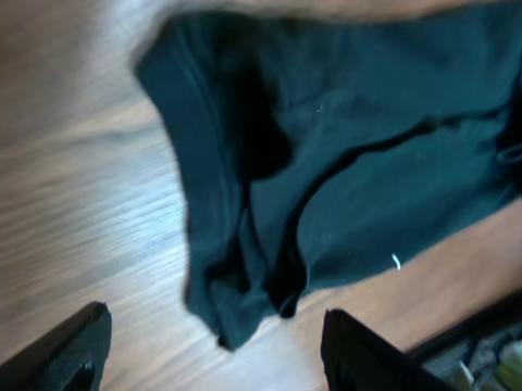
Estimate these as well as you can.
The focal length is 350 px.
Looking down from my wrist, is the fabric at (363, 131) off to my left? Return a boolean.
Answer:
false
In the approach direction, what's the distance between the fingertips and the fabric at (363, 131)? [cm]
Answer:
10.2 centimetres
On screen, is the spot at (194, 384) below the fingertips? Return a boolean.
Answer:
true
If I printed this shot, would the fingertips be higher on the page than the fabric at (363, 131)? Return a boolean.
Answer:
false
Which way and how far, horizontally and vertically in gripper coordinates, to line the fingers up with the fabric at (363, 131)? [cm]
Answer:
right: 7.3 centimetres and up: 2.4 centimetres
